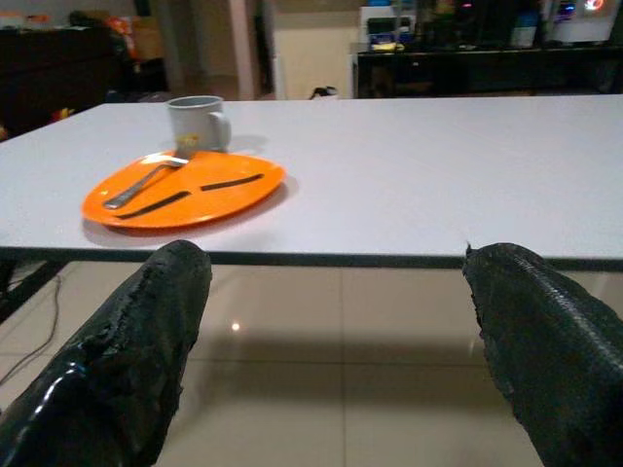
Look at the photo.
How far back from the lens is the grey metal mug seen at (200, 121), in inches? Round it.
21 inches

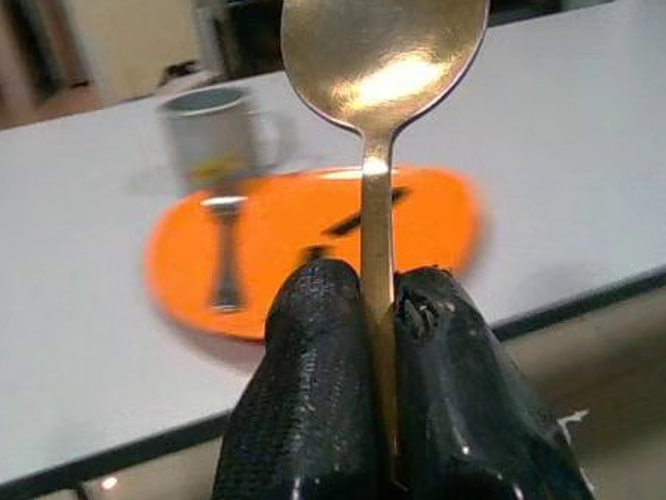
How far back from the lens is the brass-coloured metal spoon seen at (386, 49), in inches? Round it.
5 inches

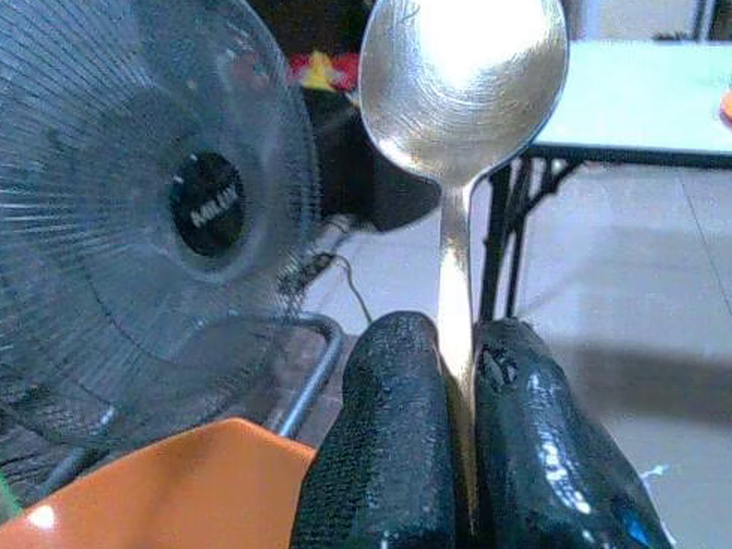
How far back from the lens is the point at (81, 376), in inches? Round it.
17 inches

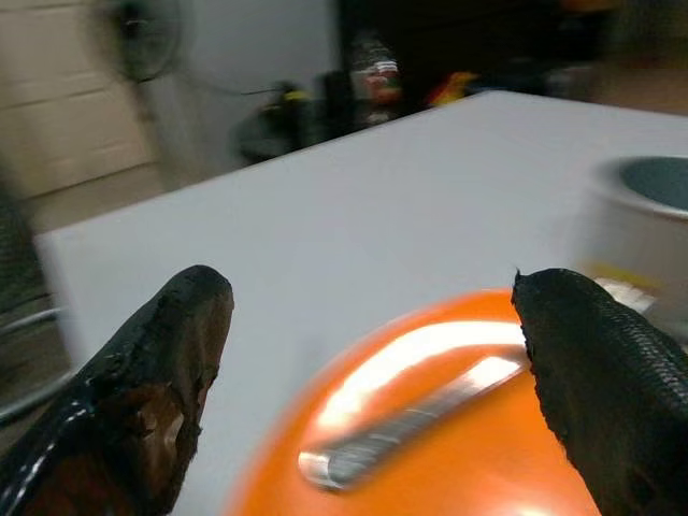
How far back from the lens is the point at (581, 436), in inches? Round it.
3 inches

